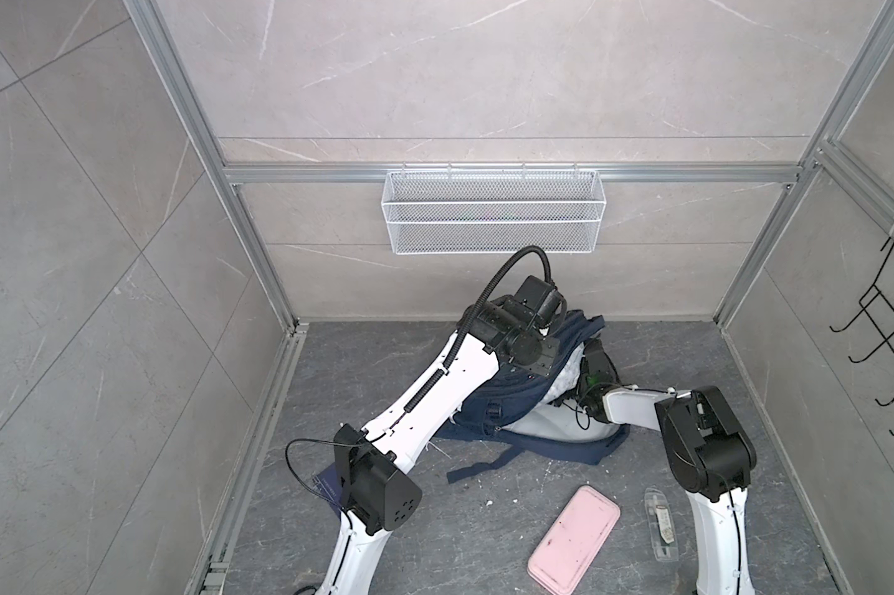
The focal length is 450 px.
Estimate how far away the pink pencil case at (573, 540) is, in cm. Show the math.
Endpoints: (543, 588), (603, 493)
Actual size ≈ 21.0 cm
Size in pixels = sqrt((603 - 543)^2 + (588 - 493)^2) = 112 px
Depth = focal length * actual size / size in pixels = 450 * 21.0 / 112 = 84.4 cm
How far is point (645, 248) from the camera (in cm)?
110.2
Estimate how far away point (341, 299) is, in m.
1.214
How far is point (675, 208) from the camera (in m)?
1.021
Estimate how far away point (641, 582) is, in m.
0.816
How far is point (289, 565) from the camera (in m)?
0.835
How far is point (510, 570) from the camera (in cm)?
82.8
